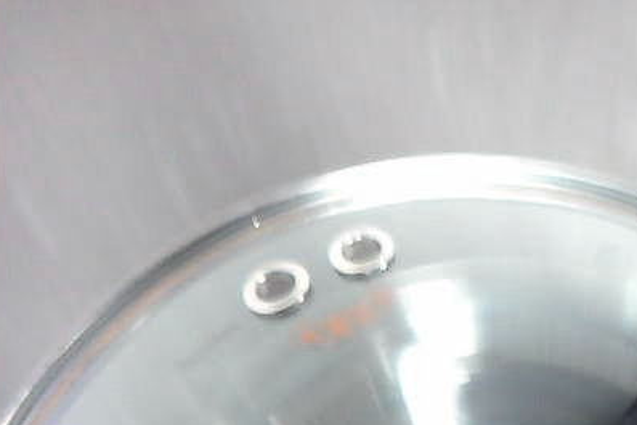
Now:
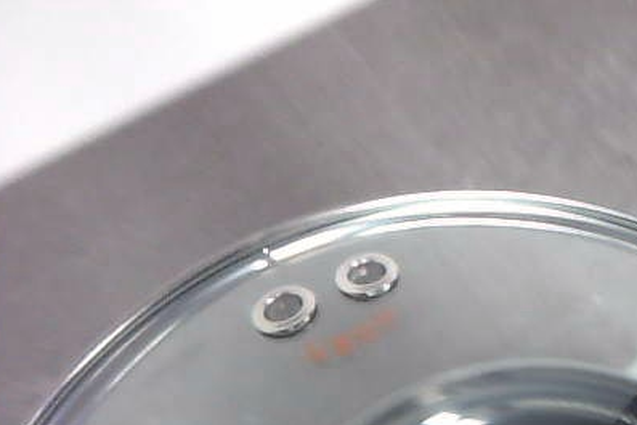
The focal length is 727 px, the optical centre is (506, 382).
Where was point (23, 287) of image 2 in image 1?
out of view
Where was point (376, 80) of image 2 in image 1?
out of view
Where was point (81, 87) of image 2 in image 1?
out of view
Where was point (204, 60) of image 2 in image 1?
out of view
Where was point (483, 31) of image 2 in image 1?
out of view
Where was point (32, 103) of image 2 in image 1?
out of view
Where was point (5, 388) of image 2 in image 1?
out of view
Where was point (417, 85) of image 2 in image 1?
out of view
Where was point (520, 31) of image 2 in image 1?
out of view
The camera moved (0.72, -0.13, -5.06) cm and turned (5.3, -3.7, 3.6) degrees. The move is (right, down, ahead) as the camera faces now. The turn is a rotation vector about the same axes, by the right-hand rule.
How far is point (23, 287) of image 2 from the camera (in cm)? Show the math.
Same point in image 1: out of view, so can't triangulate
Depth by eye ~ 55.1 cm
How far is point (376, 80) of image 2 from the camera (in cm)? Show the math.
Same point in image 1: out of view, so can't triangulate
Depth by eye ~ 62.8 cm
